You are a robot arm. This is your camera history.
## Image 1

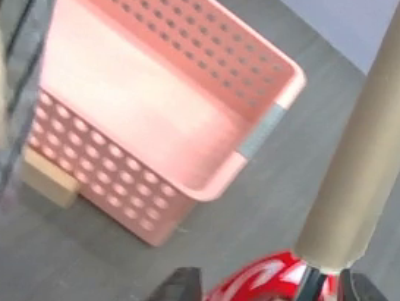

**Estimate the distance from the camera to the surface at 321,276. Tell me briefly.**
126 mm.

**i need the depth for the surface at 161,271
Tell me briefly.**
It's about 483 mm away.

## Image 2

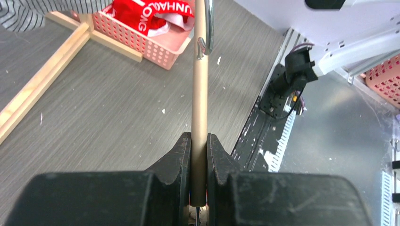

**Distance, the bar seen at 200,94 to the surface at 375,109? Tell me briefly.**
~907 mm

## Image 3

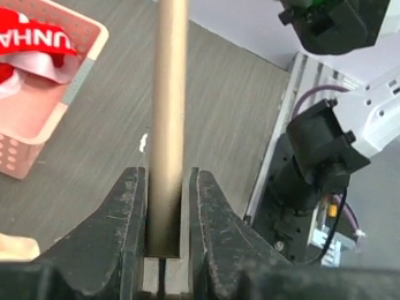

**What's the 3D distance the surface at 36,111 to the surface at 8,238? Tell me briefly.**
That's roughly 196 mm.

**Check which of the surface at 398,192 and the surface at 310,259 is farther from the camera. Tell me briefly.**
The surface at 398,192 is deeper.

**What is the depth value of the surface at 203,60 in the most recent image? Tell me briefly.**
Depth: 773 mm.

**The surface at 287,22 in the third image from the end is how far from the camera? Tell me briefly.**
Roughly 779 mm.

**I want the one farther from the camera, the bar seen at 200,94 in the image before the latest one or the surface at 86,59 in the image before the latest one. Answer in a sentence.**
The surface at 86,59 in the image before the latest one, it's more distant.

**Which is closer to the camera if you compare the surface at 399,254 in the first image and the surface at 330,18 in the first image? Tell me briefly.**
Should be the surface at 399,254 in the first image.

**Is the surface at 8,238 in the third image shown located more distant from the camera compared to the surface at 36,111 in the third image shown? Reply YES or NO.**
NO

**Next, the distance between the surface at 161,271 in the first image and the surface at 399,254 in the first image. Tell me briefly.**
Roughly 255 mm in a straight line.

